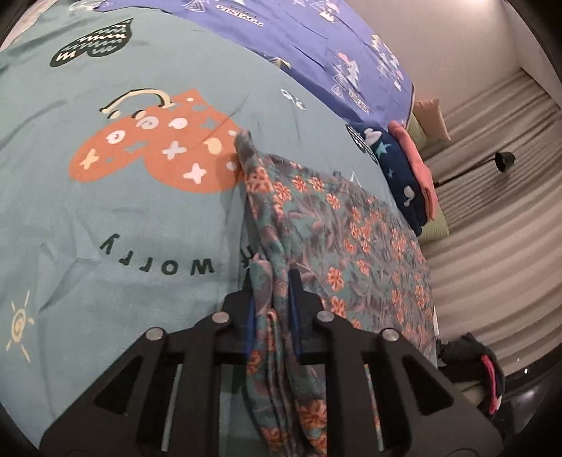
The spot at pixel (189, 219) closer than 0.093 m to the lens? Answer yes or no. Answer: No
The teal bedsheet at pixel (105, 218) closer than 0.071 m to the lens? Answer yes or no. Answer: No
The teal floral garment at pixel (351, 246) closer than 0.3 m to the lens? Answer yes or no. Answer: Yes
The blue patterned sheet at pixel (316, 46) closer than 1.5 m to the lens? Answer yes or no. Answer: Yes
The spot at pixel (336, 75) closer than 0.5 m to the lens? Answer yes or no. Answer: No
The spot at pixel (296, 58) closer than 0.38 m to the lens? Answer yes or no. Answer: No
